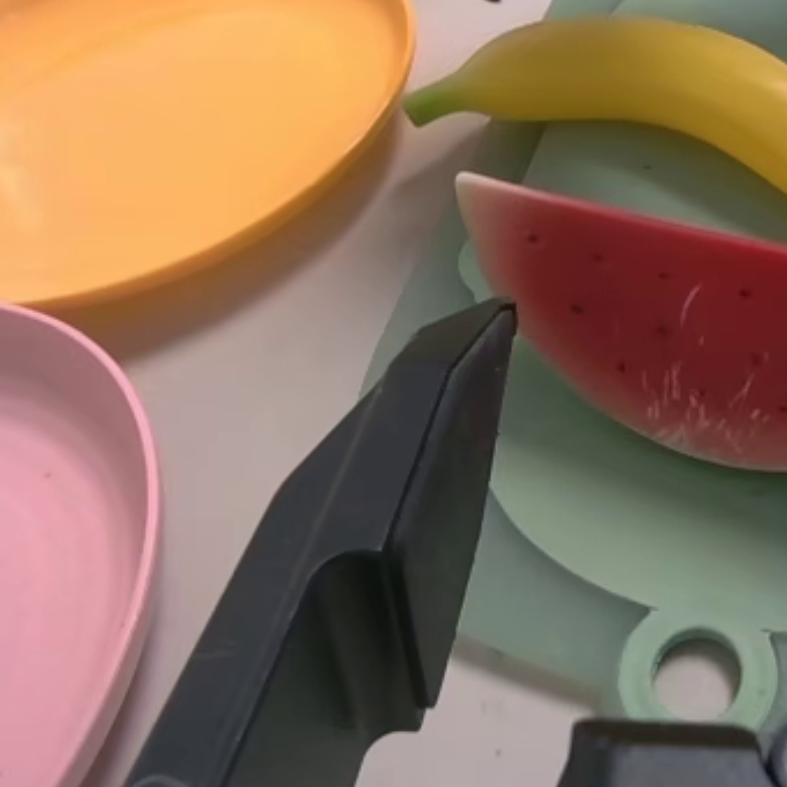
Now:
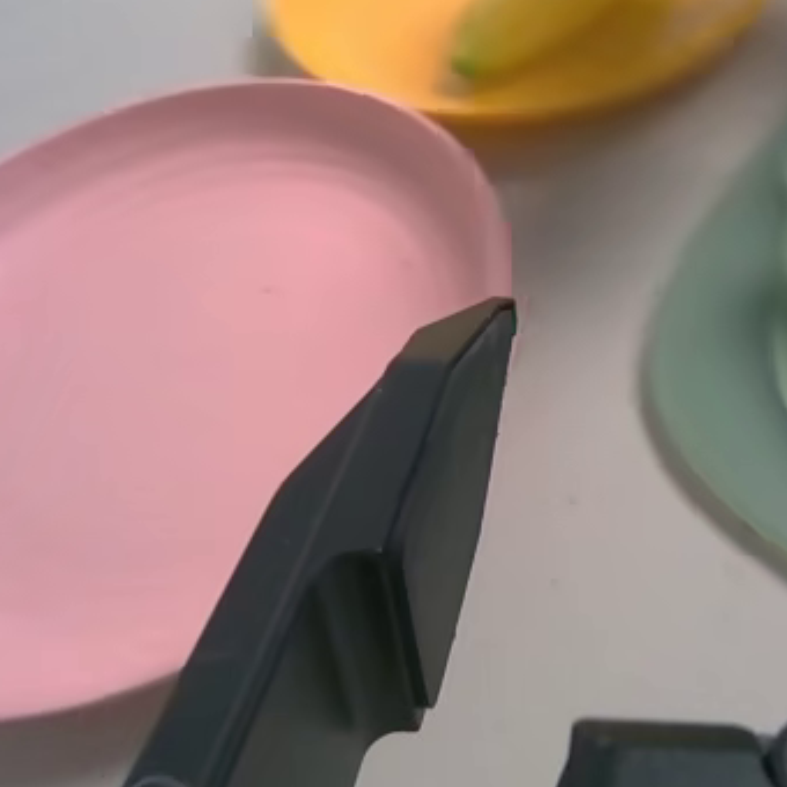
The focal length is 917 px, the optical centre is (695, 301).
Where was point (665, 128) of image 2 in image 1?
[327, 249]
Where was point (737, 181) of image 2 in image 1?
[412, 286]
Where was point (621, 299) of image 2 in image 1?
[310, 444]
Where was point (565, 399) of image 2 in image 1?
hidden
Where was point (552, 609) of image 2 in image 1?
out of view
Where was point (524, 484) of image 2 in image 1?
hidden
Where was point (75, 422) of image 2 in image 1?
out of view
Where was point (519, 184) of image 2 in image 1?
[174, 348]
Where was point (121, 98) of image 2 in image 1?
out of view
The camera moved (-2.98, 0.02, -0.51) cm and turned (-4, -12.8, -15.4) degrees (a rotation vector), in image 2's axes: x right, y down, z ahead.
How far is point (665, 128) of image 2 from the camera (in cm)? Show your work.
Same point in image 1: (327, 249)
Lens distortion: small
Corrected for the turn = (327, 249) rotated by (4, 12.8, 15.4) degrees = (578, 125)
Disparity in x = 578 - 665 = -87 px
Pixels from centre = 578 - 695 = -117 px
Depth = (focal length * move right - pixels from centre * move ahead) / disparity = (917 * (-2.98) - (-117) * (-0.51)) / (-87) = (-2732.66 - 59.67) / (-87) = -2792.33 / (-87) = 32.1 cm
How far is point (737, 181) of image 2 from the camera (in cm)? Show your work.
Same point in image 1: (412, 286)
Lens distortion: small
Corrected for the turn = (412, 286) rotated by (4, 12.8, 15.4) degrees = (644, 179)
Disparity in x = 644 - 737 = -93 px
Pixels from centre = 644 - 695 = -51 px
Depth = (focal length * move right - pixels from centre * move ahead) / disparity = (917 * (-2.98) - (-51) * (-0.51)) / (-93) = (-2732.66 - 26.01) / (-93) = -2758.67 / (-93) = 29.7 cm
